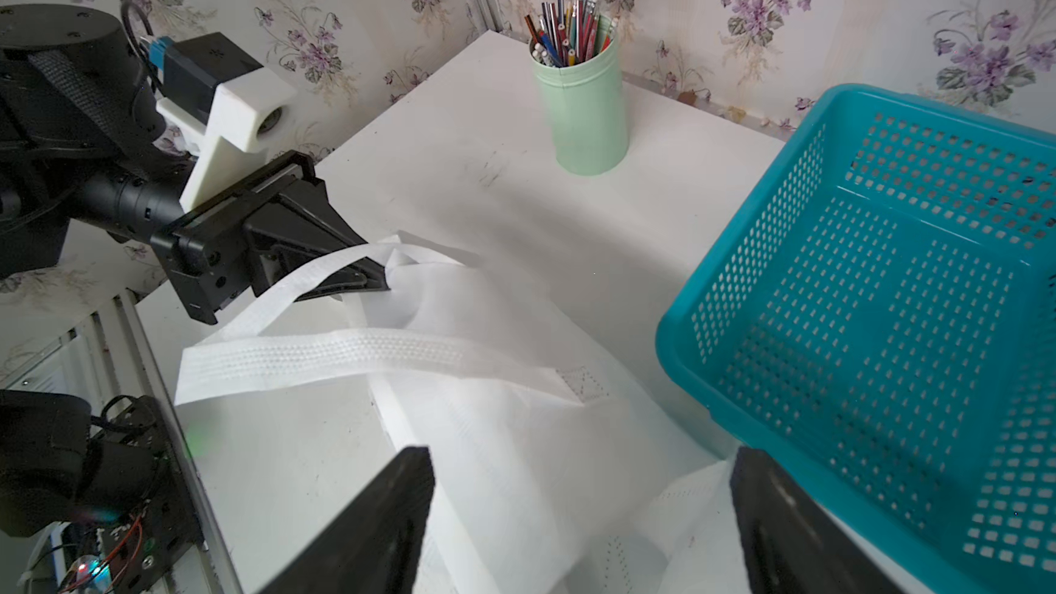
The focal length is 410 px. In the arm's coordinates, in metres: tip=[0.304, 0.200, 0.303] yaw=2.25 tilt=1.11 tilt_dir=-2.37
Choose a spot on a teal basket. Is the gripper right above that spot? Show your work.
Teal basket: at (909, 323)
Spot straight below the gripper: (639, 538)
Offset right in the picture ≈ 0.264 m
Offset up in the picture ≈ 0.157 m
Picture right, in the arm's axes = (cos(yaw), sin(yaw)) = (cos(2.25), sin(2.25)) = (-0.628, 0.778)
Picture up, in the arm's axes = (-sin(yaw), cos(yaw)) = (-0.778, -0.628)
Move = offset right × picture right + offset up × picture up = 0.264 × (-0.628, 0.778) + 0.157 × (-0.778, -0.628) = (-0.288, 0.107) m
Goal = tip + move = (0.304, 0.200) + (-0.288, 0.107) = (0.016, 0.307) m
Distance to move = √((-0.288)² + 0.107²) = 0.307 m
Lined up (within 0.02 m)? 0.307 ≥ 0.02, so no
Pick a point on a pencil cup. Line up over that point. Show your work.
Pencil cup: at (580, 90)
Spot straight below the gripper: (639, 538)
Offset right in the picture ≈ -0.027 m
Offset up in the picture ≈ 0.377 m
Picture right, in the arm's axes = (cos(yaw), sin(yaw)) = (cos(2.25), sin(2.25)) = (-0.628, 0.778)
Picture up, in the arm's axes = (-sin(yaw), cos(yaw)) = (-0.778, -0.628)
Move = offset right × picture right + offset up × picture up = -0.027 × (-0.628, 0.778) + 0.377 × (-0.778, -0.628) = (-0.276, -0.258) m
Goal = tip + move = (0.304, 0.200) + (-0.276, -0.258) = (0.028, -0.058) m
Distance to move = √((-0.276)² + (-0.258)²) = 0.378 m
Already lined up (within 0.02 m)? 0.378 ≥ 0.02, so no
